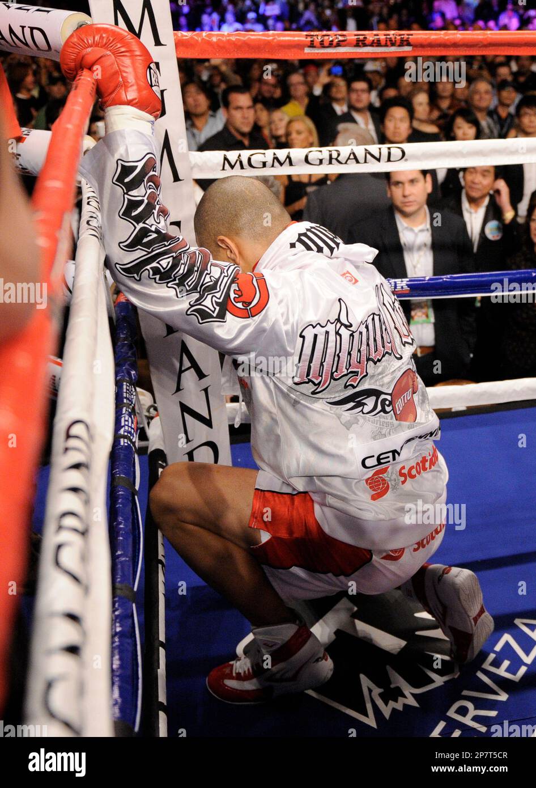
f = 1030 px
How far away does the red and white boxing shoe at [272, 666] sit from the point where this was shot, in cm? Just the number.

217.6

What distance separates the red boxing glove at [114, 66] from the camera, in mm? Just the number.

1931

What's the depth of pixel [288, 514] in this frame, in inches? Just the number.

84.1

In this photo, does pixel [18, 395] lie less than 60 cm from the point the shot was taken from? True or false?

false

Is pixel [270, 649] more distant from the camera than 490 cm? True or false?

false

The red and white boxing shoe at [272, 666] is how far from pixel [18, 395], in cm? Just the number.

124.3

